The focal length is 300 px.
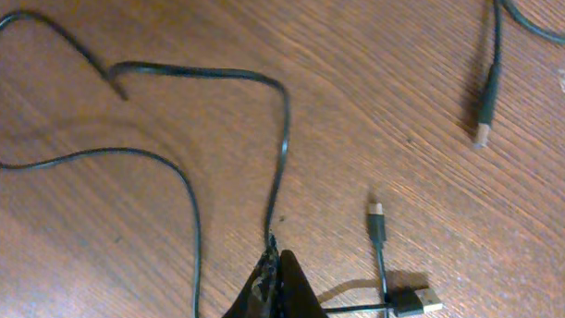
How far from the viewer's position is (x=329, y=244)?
18.7 cm

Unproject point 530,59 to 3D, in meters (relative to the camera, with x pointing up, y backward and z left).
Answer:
(0.063, -0.187, -0.157)

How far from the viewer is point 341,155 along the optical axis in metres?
0.186

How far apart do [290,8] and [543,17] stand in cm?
16.0

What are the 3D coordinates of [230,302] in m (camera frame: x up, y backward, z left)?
(-0.090, -0.187, 0.032)

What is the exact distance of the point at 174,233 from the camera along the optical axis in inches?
7.32

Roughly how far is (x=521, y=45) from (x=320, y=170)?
0.493 ft

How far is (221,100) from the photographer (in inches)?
7.30

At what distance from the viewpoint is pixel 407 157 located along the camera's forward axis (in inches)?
7.35

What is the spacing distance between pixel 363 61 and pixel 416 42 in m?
0.036

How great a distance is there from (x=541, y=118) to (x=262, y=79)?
0.179 meters

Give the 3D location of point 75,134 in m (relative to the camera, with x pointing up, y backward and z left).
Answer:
(0.015, -0.185, 0.128)

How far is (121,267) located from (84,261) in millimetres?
23

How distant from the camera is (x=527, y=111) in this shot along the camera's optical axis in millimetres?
188

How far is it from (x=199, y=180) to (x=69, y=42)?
11.6cm

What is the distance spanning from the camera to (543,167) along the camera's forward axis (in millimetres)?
188

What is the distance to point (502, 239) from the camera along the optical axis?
188 millimetres

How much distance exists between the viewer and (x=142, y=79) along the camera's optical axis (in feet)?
0.607
